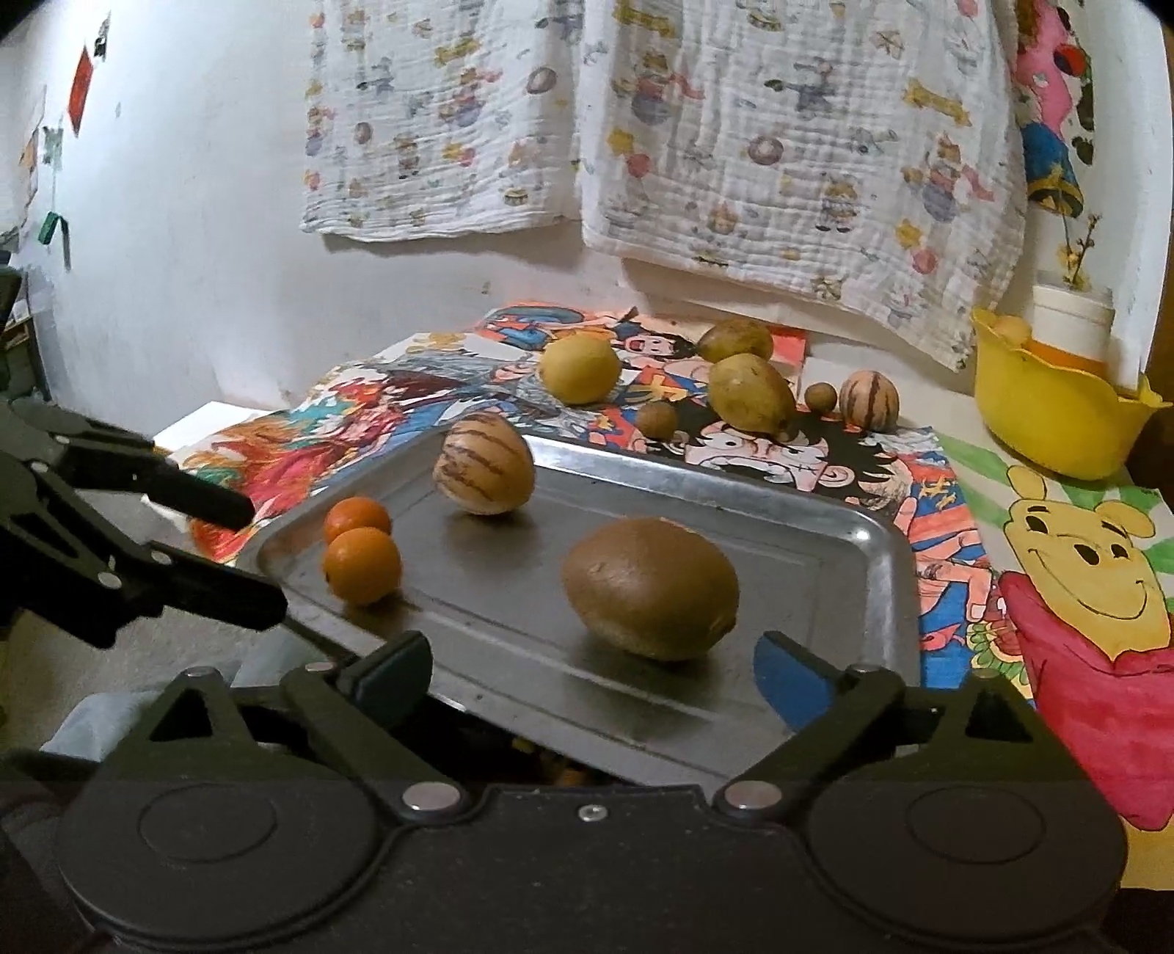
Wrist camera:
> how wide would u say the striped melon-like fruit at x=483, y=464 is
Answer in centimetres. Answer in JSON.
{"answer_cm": 5.4}
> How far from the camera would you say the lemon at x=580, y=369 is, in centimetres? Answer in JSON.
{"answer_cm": 39.9}
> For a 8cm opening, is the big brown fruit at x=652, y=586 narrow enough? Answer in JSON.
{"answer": true}
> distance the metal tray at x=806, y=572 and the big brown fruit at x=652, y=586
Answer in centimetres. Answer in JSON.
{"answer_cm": 11.6}
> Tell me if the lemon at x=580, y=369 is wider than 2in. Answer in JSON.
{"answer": true}
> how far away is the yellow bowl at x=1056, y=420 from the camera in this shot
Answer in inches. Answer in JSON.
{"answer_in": 12.3}
